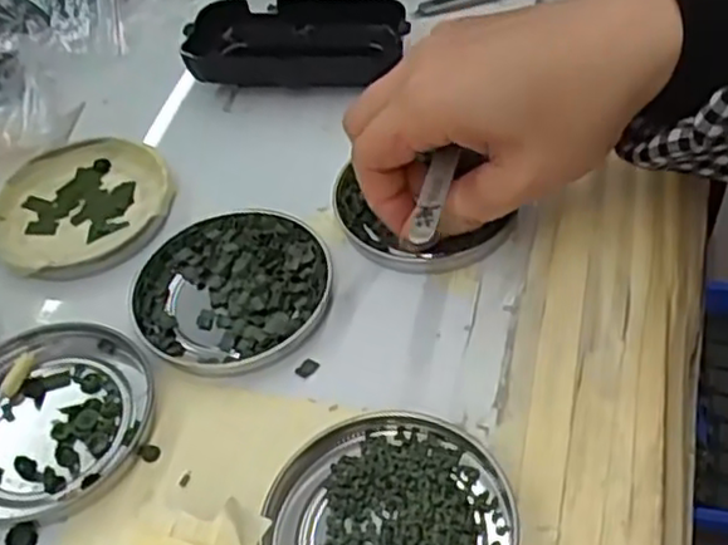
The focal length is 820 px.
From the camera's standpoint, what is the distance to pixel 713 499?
101.5 centimetres

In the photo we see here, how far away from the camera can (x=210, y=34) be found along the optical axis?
1.439 feet

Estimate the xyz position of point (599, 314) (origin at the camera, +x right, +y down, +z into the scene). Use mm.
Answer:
(89, 16, 306)

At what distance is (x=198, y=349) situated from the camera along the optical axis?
322mm

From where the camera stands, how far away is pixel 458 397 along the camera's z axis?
0.30 m

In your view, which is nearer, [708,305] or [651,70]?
[651,70]

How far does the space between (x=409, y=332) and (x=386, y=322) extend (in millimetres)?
10

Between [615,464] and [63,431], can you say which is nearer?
[615,464]

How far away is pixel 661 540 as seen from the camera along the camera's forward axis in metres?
0.25

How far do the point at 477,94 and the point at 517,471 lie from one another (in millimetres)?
132

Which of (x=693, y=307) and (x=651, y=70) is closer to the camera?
(x=651, y=70)

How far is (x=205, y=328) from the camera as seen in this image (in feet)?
1.08

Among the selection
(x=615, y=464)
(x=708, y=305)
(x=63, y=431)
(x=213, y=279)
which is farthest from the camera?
(x=708, y=305)

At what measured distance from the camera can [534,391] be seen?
0.29 m

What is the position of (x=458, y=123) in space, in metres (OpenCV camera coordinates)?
(0.034, -0.054, 0.295)

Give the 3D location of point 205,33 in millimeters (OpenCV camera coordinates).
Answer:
(-83, -126, 439)

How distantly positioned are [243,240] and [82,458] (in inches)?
4.18

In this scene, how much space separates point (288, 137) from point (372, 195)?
9.1 cm

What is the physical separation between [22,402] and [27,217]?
10.2 cm

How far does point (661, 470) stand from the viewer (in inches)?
10.50

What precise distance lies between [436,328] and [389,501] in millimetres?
74

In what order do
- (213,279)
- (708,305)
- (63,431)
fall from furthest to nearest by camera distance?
(708,305)
(213,279)
(63,431)

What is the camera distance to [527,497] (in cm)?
26.5
